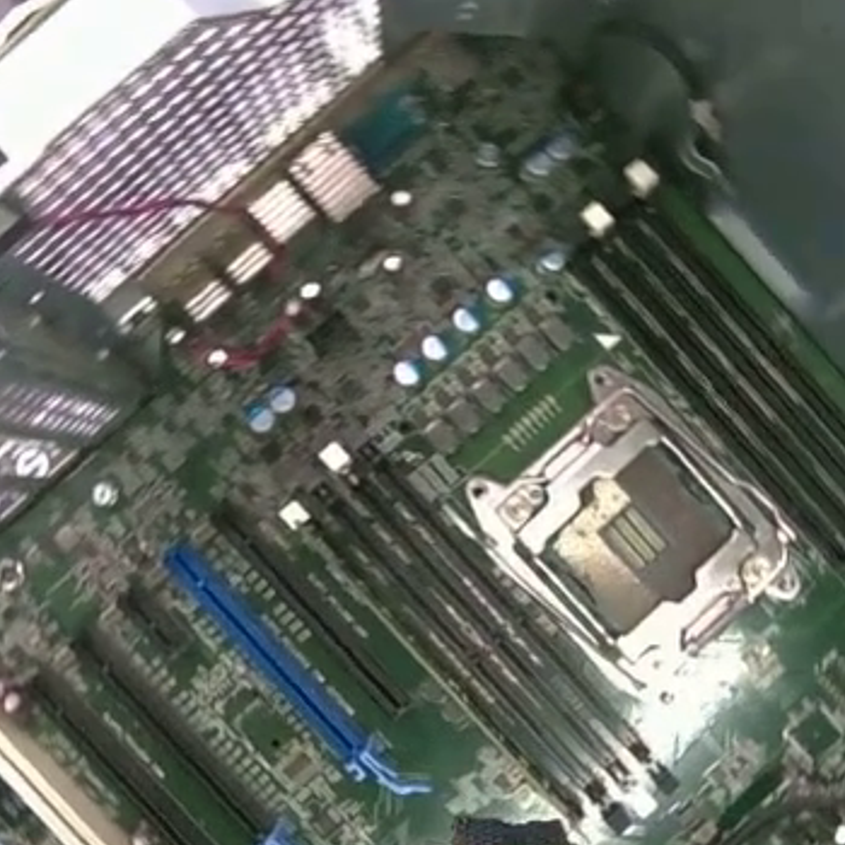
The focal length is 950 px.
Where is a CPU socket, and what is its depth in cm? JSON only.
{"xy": [626, 527], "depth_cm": 32.4}
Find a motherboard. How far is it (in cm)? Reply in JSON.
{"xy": [493, 513], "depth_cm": 32.1}
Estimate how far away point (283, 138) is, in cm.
28.1
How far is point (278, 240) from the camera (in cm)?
29.2
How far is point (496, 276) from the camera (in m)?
0.32
